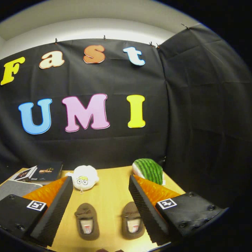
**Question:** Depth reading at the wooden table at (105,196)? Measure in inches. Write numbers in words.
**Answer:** eighteen inches

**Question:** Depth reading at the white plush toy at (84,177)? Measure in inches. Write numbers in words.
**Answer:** twenty inches

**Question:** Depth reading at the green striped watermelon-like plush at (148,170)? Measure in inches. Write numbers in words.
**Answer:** twenty-one inches

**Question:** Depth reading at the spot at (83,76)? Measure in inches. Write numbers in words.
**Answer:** thirty-two inches

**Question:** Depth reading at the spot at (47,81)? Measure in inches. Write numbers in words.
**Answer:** twenty-eight inches

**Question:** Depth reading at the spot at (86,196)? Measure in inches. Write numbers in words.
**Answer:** eighteen inches

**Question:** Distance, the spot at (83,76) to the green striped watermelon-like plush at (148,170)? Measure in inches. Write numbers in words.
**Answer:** thirty-five inches

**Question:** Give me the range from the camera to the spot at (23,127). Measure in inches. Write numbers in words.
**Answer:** twenty-seven inches

